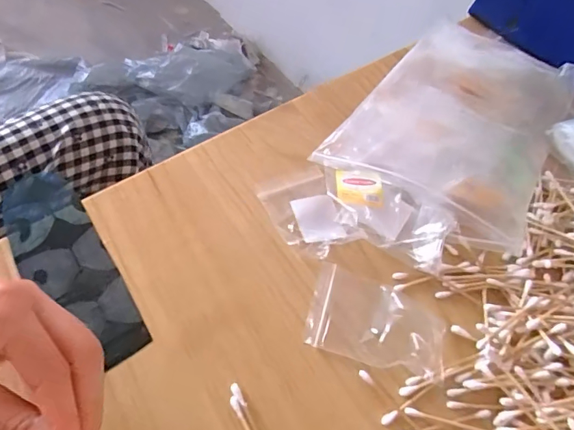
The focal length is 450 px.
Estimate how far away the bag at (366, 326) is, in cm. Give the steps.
Edge pixels: (311, 301), (443, 345)
Real size ≈ 10.2 cm
Size in pixels = √((443 − 311)² + (345 − 301)²) = 139 px
Depth = focal length × real size ÷ size in pixels = 450 × 10.2 ÷ 139 = 33.0 cm
